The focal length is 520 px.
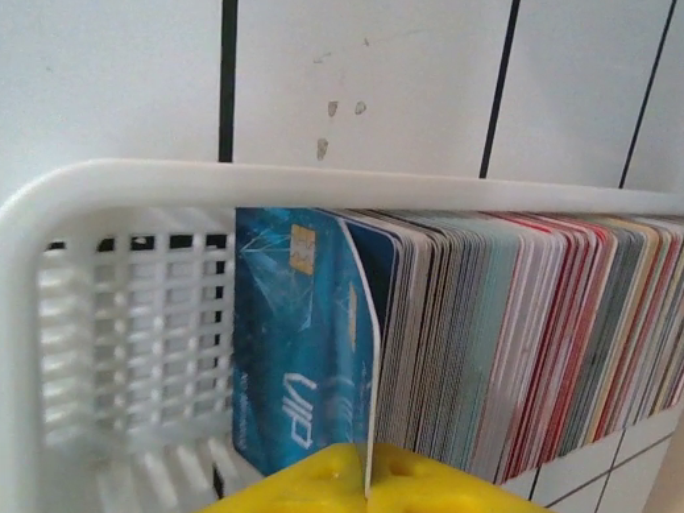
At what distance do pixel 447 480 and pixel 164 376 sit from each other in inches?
3.83

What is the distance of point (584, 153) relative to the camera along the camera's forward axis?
22.5 cm

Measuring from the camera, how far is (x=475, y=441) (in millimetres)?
144

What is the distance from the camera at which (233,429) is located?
0.158m

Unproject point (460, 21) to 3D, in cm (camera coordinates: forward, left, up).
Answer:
(16.6, -3.7, 7.4)

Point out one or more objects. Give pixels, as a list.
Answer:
- holder (128, 185)

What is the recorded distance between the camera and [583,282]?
0.486 feet

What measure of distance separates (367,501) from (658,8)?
0.243m

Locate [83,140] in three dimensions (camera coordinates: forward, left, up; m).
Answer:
(0.119, 0.058, 0.026)

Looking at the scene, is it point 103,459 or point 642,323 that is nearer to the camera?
point 103,459

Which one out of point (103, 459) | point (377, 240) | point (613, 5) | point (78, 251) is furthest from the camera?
point (613, 5)

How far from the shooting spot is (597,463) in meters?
0.353

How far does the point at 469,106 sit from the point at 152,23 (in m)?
0.105

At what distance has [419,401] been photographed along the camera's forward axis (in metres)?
0.123

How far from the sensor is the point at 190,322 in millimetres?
144

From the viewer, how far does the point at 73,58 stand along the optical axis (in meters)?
0.113

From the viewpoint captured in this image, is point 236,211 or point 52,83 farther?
point 236,211

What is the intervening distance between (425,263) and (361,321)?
19 millimetres
